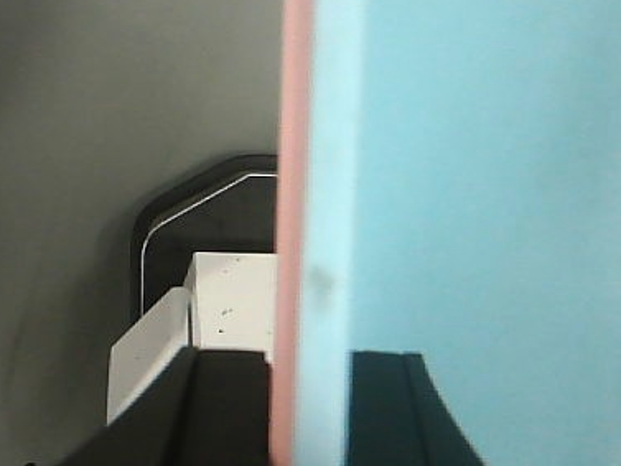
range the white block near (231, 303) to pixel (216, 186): 19.7 cm
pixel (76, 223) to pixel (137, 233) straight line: 7.9 cm
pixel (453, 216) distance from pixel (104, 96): 84.4 cm
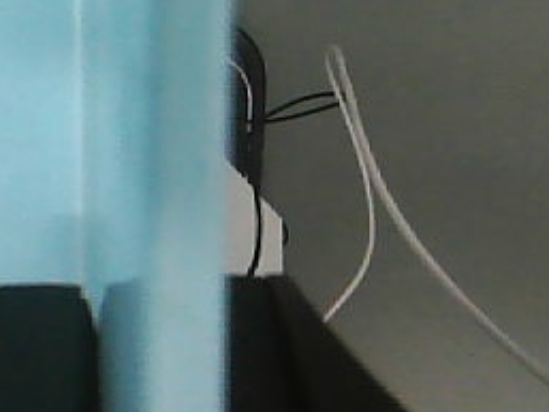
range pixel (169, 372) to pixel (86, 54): 9.7 cm
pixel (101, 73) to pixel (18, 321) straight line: 6.5 cm
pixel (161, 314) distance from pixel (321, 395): 1.6 cm
